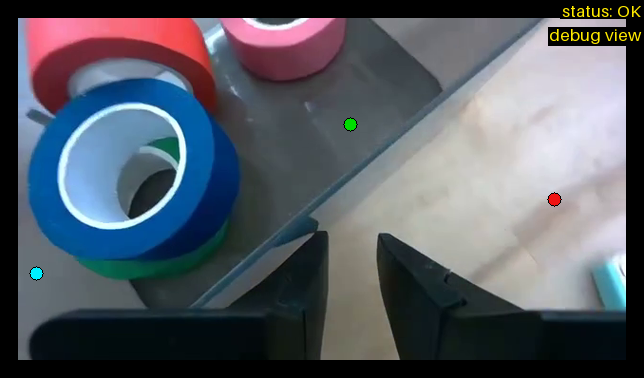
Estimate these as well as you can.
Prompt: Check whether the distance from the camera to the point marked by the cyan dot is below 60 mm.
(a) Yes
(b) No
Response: (b) No

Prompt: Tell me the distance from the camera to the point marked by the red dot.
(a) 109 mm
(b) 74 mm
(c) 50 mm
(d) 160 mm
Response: (d) 160 mm

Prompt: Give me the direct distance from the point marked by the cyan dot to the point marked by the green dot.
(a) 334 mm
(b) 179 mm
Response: (b) 179 mm

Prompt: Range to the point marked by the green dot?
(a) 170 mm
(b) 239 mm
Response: (a) 170 mm

